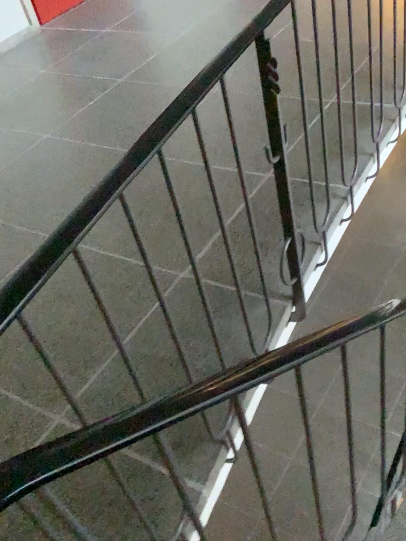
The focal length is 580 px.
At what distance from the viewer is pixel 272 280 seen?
204 centimetres

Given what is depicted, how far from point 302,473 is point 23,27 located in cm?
436

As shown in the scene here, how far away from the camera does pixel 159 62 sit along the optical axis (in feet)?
12.2

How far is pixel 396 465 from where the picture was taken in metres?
1.69

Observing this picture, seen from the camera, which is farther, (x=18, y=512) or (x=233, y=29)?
(x=233, y=29)

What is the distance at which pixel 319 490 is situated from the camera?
1388mm

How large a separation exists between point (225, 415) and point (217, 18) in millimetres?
3412

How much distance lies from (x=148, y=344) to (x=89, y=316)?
251 millimetres

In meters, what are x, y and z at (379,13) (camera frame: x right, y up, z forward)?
(0.83, 1.20, 2.70)

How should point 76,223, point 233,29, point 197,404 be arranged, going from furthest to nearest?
point 233,29 → point 76,223 → point 197,404

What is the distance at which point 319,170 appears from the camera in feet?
8.12

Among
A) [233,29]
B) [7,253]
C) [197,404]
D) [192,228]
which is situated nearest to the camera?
[197,404]

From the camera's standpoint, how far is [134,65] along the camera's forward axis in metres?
3.77

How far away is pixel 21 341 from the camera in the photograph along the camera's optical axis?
2.05m

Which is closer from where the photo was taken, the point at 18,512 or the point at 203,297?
the point at 18,512

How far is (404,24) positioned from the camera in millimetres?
2730

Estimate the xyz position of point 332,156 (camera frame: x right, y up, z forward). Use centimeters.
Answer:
(56, 49, 249)

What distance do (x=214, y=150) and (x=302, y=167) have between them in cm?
37

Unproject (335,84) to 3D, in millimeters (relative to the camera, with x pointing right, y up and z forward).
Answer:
(519, 726, 2268)

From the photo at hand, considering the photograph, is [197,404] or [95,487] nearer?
[197,404]

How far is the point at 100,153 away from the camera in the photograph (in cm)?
300

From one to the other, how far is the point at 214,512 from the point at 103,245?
1.27 metres

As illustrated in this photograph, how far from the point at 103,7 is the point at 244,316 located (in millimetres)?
3900
